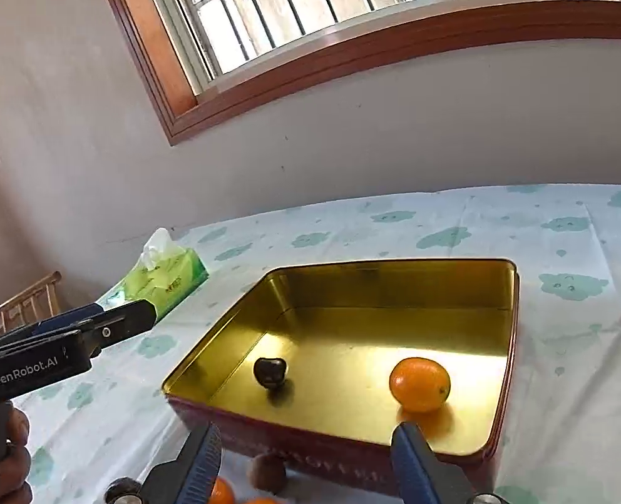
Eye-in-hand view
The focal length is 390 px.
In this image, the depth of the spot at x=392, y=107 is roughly 67.4 cm.
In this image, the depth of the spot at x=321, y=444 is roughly 18.0 cm.
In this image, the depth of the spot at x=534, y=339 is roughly 24.8 cm.
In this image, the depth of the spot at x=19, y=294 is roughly 115.3 cm.
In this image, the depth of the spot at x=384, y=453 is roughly 15.9 cm.
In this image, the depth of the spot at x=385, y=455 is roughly 15.9 cm.
